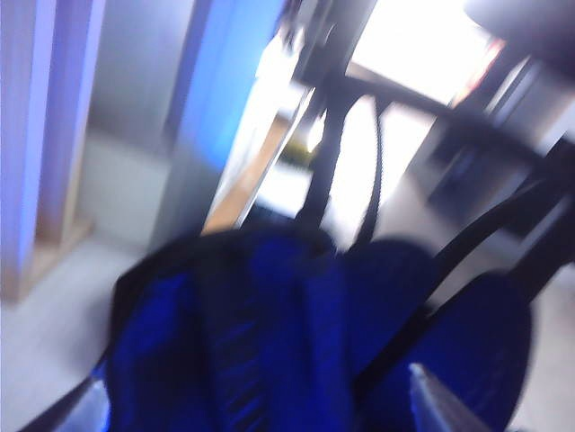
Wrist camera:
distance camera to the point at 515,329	24.5 in
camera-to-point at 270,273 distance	16.9 in
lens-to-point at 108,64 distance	14.9 in
